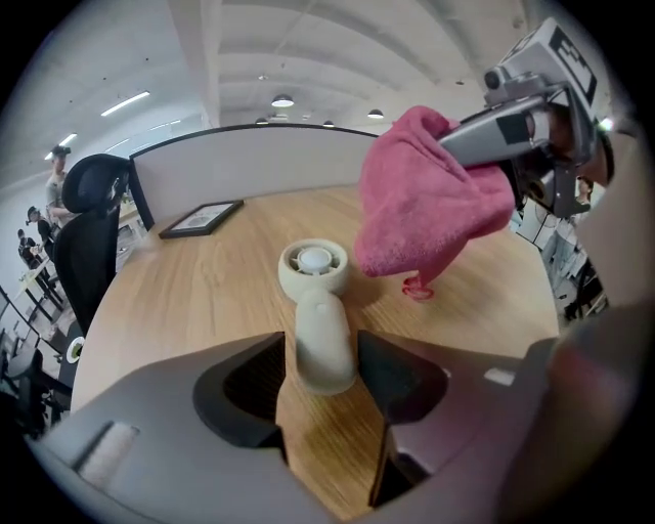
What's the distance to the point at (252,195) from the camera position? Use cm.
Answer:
51.5 centimeters
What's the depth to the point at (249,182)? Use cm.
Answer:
48.7 centimeters
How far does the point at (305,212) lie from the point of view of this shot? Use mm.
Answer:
374 millimeters
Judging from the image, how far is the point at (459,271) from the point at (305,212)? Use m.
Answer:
0.342 meters
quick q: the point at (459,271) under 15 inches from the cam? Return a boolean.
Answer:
true
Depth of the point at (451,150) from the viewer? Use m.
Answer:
0.066 meters
